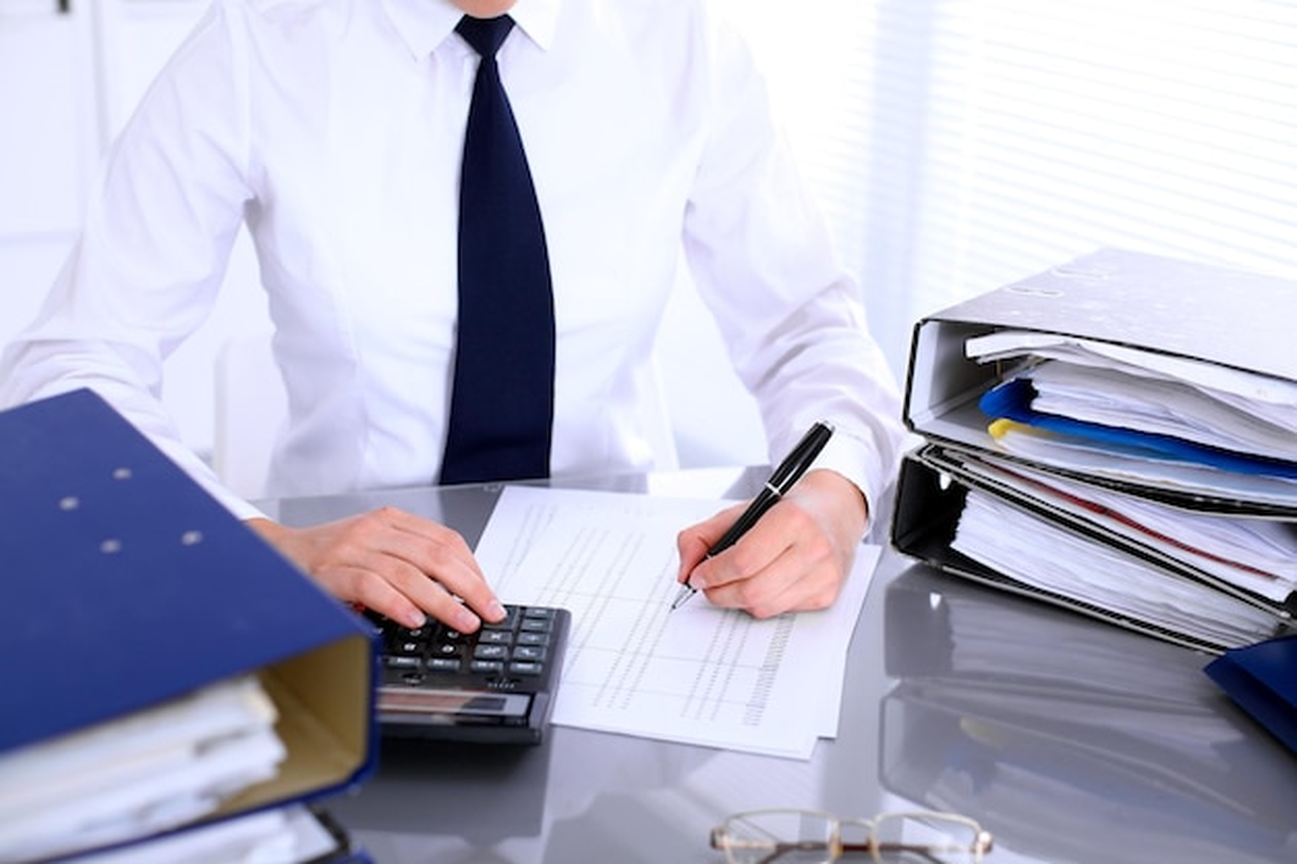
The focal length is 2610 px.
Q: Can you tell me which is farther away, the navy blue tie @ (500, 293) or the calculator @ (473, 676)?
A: The navy blue tie
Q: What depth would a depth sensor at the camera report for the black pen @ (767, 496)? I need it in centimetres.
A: 190 centimeters
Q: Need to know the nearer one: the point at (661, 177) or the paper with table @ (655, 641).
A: The paper with table @ (655, 641)
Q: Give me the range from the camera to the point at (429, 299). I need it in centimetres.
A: 215 centimeters
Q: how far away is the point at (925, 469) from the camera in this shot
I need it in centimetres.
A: 192 centimeters
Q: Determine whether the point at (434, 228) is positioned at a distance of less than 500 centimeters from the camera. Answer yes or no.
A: Yes
